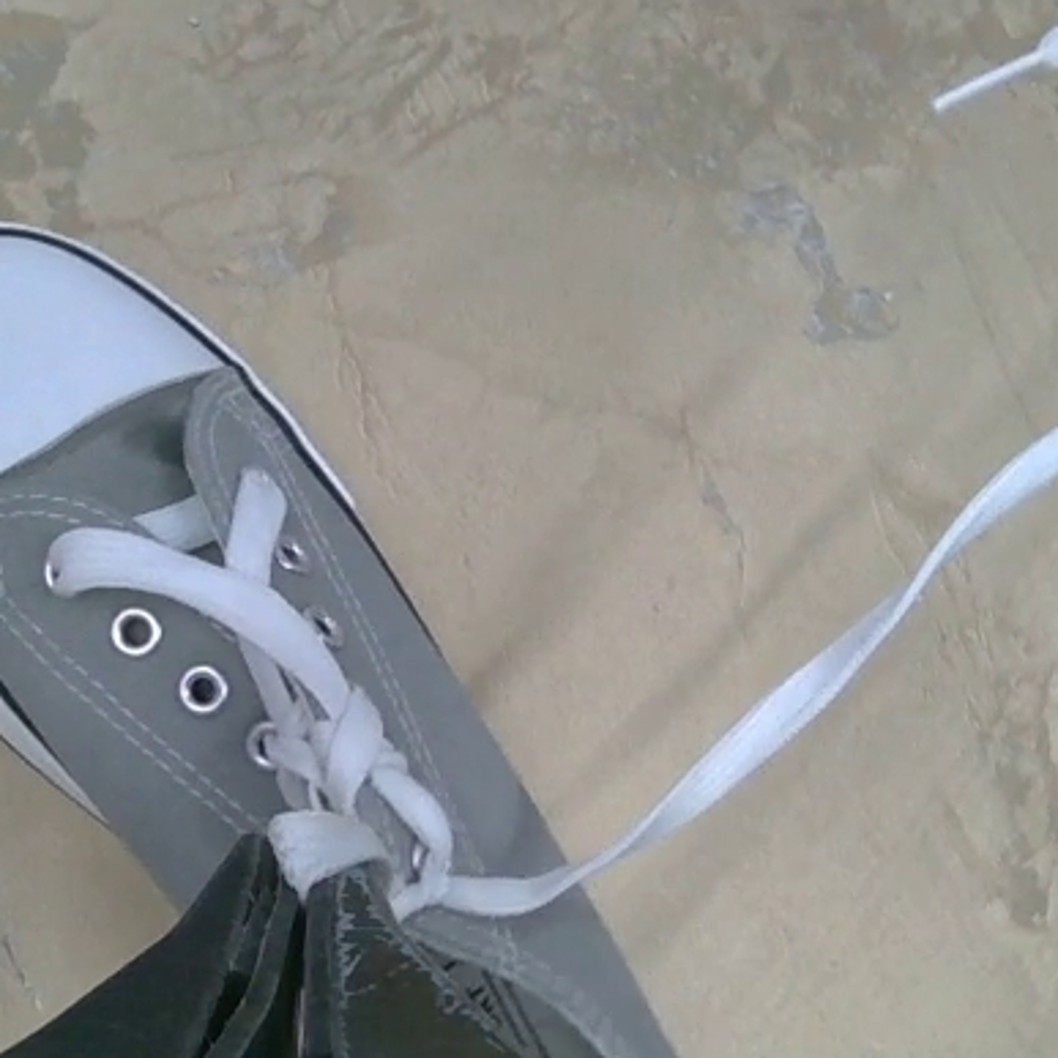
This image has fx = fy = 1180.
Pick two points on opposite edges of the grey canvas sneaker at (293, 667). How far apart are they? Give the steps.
Physical span ≈ 7.2 cm
Endpoints: (100, 813), (399, 589)
Span in pixels = √((399 − 100)² + (813 − 589)²) = 374 px
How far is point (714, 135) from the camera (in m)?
0.345
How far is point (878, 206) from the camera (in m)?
0.356
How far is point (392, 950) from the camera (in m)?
0.101
